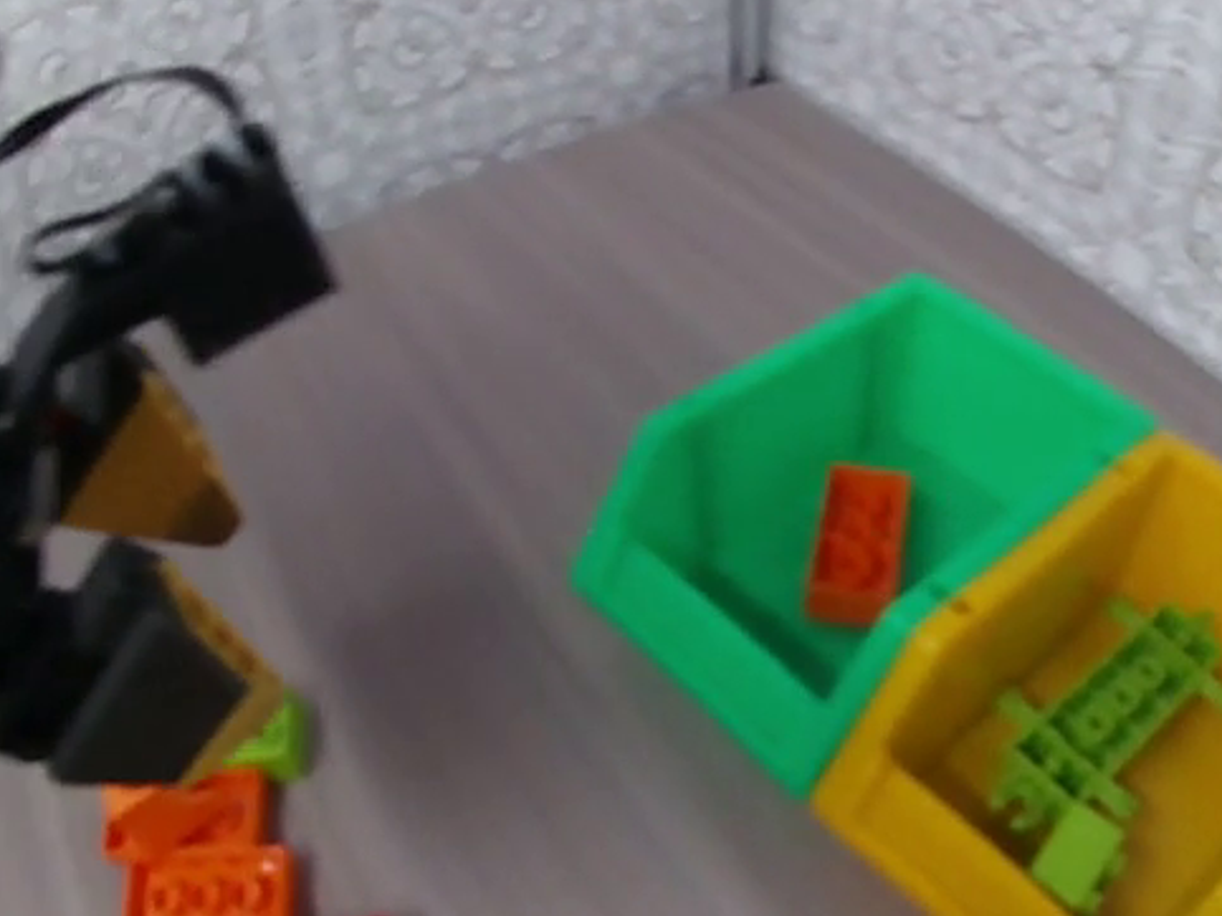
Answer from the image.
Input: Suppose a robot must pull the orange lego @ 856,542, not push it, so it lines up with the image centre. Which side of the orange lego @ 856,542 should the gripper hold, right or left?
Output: left
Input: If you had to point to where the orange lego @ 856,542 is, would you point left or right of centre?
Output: right
